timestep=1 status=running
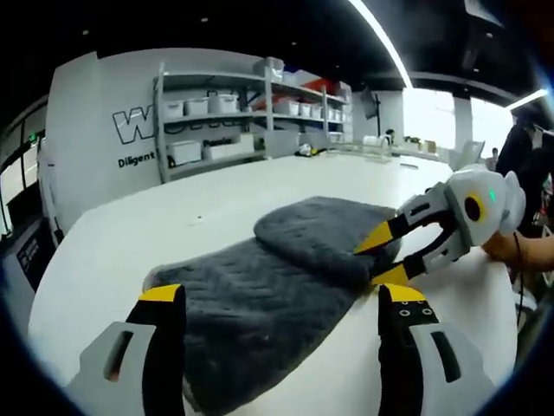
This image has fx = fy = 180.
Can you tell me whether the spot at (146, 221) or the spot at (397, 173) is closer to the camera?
The spot at (146, 221)
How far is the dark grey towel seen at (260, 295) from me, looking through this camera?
6.7 inches
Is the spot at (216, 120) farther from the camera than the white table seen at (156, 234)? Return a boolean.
True
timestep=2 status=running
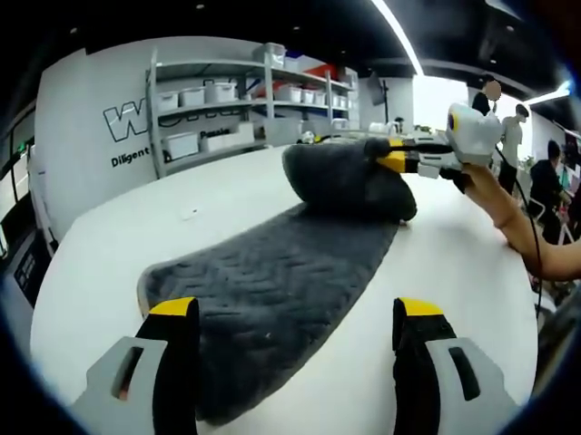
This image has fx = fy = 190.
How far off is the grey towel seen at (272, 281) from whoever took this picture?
7.1 inches
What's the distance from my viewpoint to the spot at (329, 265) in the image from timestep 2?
7.8 inches
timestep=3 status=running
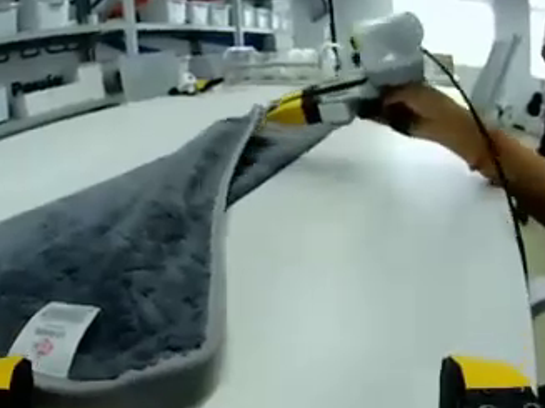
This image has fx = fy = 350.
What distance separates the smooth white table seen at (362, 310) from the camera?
7.1 inches
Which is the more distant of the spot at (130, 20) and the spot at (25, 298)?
The spot at (130, 20)
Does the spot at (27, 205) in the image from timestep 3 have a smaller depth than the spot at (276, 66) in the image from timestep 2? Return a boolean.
True
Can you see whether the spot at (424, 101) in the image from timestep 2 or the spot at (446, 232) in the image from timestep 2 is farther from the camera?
The spot at (424, 101) in the image from timestep 2
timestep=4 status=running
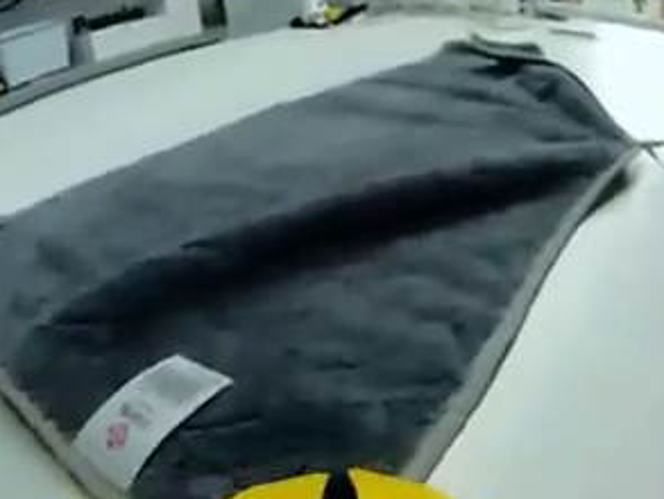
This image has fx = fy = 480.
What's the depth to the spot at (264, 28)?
91.5 inches
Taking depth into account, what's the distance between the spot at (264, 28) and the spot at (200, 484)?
100.1 inches
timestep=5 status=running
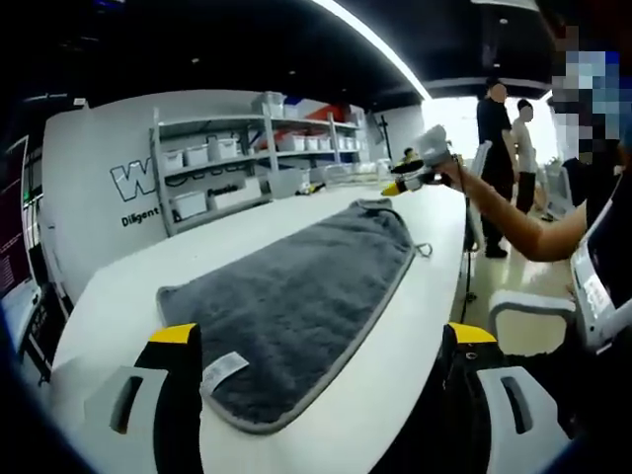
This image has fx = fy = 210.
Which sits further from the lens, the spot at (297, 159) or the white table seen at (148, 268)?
The spot at (297, 159)
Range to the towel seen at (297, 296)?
10.9 inches
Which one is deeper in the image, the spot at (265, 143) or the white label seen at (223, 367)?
The spot at (265, 143)
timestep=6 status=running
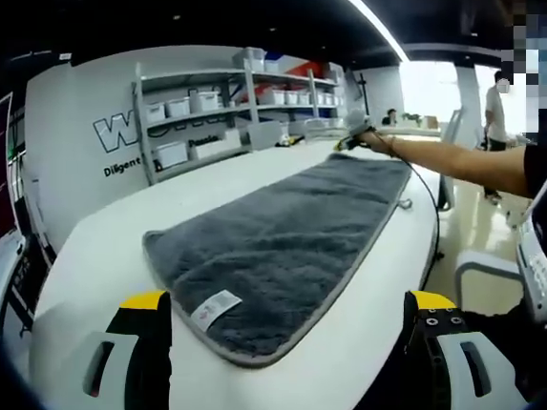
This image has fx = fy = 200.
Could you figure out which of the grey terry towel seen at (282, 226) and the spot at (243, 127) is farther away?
The spot at (243, 127)
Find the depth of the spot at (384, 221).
11.0 inches
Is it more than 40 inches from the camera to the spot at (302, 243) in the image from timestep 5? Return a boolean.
False
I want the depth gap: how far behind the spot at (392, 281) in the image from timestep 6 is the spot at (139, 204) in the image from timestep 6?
19.3 inches
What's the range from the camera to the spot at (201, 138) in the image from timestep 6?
109.5 inches
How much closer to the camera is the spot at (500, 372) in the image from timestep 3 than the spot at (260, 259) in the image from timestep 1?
5.5 inches
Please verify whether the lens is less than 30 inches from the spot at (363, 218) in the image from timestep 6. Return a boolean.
True
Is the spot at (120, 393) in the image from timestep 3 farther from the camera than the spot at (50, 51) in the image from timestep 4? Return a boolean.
False
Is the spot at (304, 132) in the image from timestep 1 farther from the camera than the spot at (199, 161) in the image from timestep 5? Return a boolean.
True
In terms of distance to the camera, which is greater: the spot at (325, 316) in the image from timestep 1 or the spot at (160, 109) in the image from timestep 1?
The spot at (160, 109) in the image from timestep 1
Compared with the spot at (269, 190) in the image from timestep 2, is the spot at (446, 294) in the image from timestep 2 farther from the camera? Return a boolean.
False
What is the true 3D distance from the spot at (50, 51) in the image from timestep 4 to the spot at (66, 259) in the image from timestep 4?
90.8 inches
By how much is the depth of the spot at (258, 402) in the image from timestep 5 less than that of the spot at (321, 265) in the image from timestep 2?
2.9 inches
